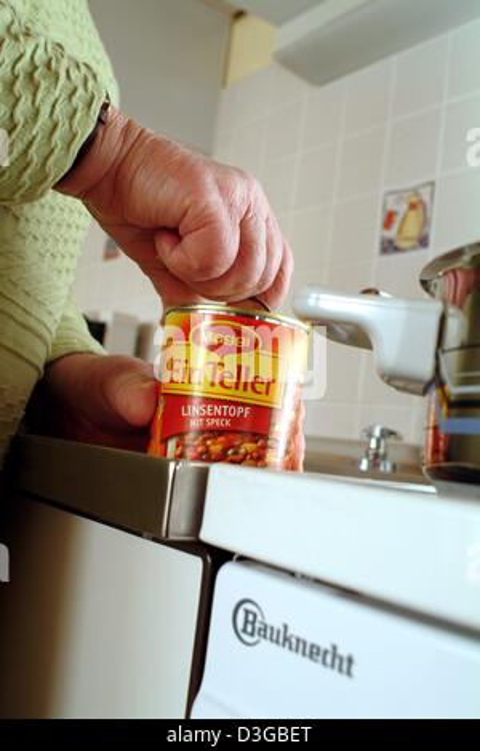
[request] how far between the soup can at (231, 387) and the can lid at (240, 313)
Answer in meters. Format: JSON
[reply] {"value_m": 0.051}
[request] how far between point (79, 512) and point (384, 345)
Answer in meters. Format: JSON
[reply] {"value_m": 0.266}
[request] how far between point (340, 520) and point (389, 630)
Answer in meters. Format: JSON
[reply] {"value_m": 0.064}
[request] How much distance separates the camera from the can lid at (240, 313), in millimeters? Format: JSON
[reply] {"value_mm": 815}
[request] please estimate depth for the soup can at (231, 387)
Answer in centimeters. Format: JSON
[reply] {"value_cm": 80.6}
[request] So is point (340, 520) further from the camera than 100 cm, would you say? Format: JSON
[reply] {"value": false}
